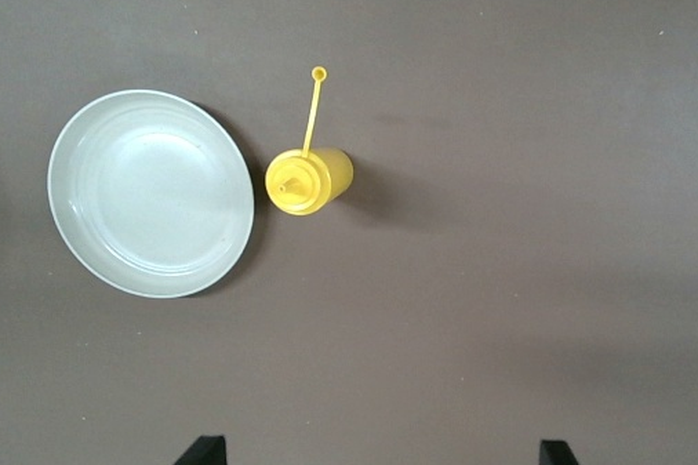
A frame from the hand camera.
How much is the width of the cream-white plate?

197 mm

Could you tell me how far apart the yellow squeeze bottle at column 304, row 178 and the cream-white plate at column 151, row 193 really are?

237 mm

